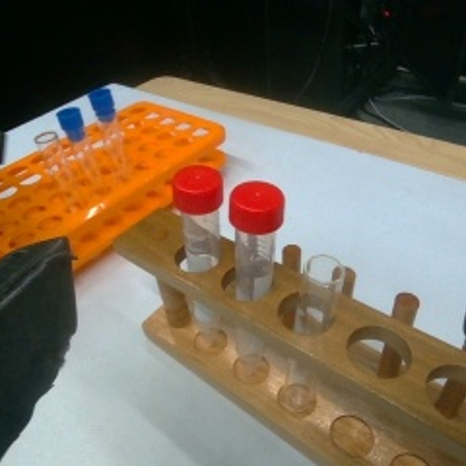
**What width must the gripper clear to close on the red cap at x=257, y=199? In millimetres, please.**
Approx. 19 mm.

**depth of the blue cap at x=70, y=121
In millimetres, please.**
Approx. 278 mm.

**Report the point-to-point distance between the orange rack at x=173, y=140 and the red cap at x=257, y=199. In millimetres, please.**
Approx. 237 mm.

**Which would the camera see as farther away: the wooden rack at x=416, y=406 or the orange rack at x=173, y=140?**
The orange rack.

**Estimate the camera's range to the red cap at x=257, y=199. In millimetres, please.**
Approx. 155 mm.

